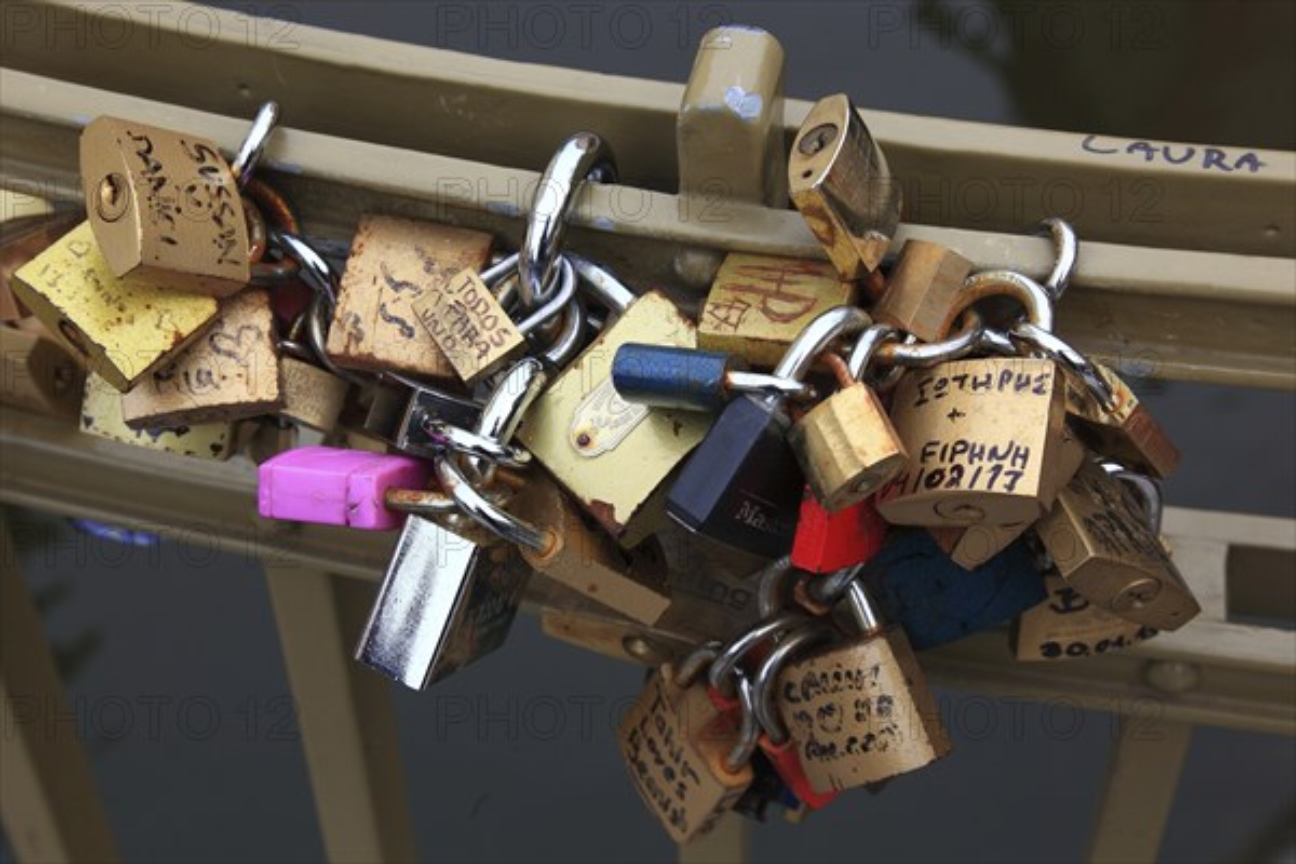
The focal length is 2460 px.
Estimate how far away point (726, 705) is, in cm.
72.6
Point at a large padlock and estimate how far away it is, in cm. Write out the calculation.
Location: (612, 424)
Edge pixels: (605, 530), (625, 288)
Span in pixels = sqrt((625 - 605)**2 + (530 - 288)**2) = 243 px
True span ~ 6.4 cm
Depth = focal length * true span / span in pixels = 2460 * 6.4 / 243 = 64.8 cm
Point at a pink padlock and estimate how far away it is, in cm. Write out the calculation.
Location: (338, 487)
Edge pixels: (258, 489), (426, 484)
Span in pixels = sqrt((426 - 258)**2 + (489 - 484)**2) = 168 px
True span ~ 4.6 cm
Depth = focal length * true span / span in pixels = 2460 * 4.6 / 168 = 67.4 cm
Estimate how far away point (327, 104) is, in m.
0.688
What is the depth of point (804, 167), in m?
0.613
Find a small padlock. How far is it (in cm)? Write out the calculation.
Location: (754, 459)
Edge pixels: (713, 538), (837, 307)
Span in pixels = sqrt((837 - 713)**2 + (538 - 307)**2) = 262 px
True span ~ 6.7 cm
Depth = focal length * true span / span in pixels = 2460 * 6.7 / 262 = 62.9 cm
